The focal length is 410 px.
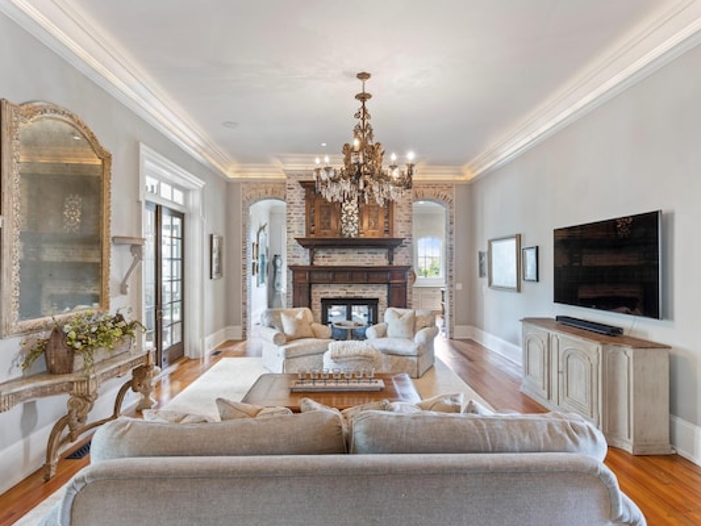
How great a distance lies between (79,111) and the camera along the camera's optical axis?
3386 millimetres

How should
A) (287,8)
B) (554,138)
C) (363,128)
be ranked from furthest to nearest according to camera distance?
(554,138), (363,128), (287,8)

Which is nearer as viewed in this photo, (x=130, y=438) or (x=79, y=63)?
(x=130, y=438)

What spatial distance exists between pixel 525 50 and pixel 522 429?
3.33 meters

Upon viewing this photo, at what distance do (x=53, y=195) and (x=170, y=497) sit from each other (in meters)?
2.72

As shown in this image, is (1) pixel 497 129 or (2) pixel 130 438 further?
(1) pixel 497 129

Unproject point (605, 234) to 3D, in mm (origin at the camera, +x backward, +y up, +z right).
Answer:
(-3897, 266, 2394)

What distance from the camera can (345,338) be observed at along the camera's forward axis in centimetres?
748

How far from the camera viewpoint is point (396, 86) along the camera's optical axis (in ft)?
14.0

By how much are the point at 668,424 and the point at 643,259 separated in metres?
1.30

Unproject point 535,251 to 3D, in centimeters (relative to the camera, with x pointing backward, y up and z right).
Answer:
(-544, 15, 243)

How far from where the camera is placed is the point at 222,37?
3.35 m

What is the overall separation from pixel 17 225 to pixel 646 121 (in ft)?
16.1

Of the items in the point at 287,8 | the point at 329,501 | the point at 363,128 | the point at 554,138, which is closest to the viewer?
the point at 329,501

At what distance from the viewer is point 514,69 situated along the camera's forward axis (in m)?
3.91

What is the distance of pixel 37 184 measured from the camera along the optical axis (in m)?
2.90

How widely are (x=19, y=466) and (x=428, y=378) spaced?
4124 mm

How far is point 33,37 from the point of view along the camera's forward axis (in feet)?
9.45

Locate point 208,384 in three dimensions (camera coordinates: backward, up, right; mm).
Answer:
(-4972, -1470, -1717)

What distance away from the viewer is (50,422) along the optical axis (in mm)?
3101

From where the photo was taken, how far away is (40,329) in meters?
2.91

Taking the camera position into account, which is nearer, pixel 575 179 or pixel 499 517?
pixel 499 517

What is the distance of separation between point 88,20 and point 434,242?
10.2 m
